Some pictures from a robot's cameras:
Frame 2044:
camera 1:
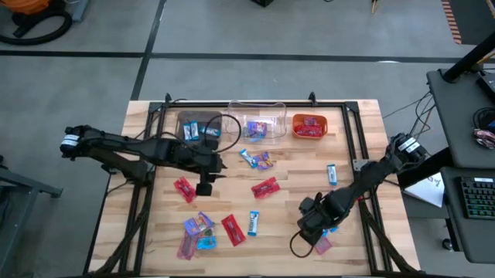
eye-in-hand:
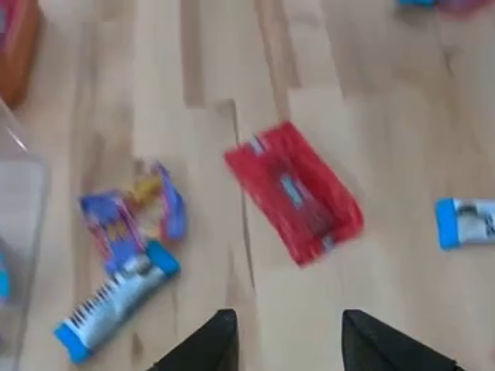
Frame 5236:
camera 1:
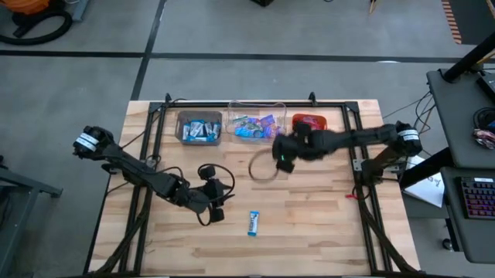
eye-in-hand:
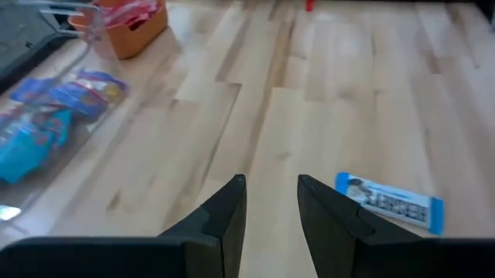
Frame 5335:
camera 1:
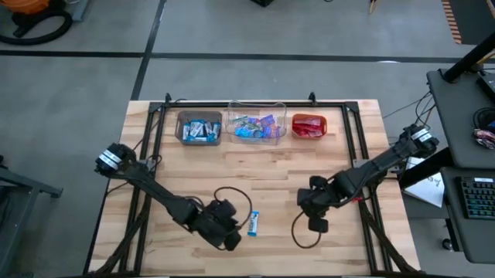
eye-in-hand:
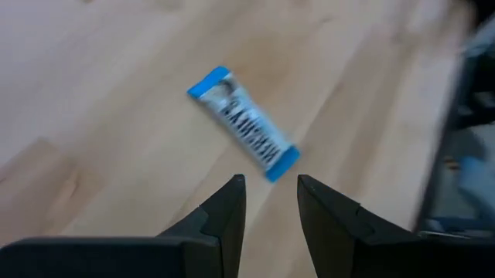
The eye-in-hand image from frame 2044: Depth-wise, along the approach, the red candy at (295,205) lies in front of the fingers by 21 centimeters.
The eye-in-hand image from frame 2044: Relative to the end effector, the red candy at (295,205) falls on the right.
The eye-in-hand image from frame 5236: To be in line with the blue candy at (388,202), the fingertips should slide 11 centimeters to the right.
